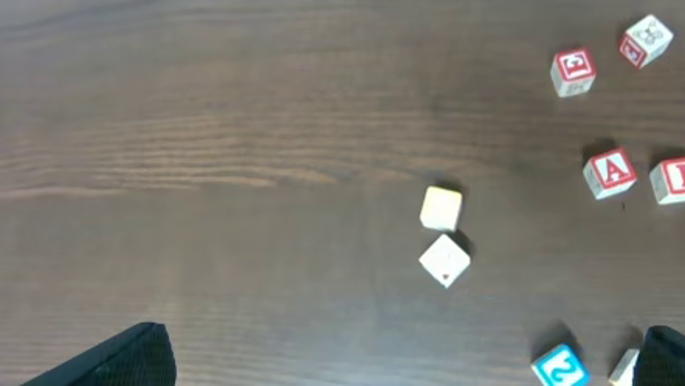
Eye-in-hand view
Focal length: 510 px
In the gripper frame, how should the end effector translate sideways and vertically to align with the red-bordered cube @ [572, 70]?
right: 0.155 metres and down: 0.044 metres

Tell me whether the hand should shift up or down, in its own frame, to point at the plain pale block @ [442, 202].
down

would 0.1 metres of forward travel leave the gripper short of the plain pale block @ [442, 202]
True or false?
true

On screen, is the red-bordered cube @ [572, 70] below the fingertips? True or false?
false

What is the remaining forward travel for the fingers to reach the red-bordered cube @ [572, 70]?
about 0.374 metres

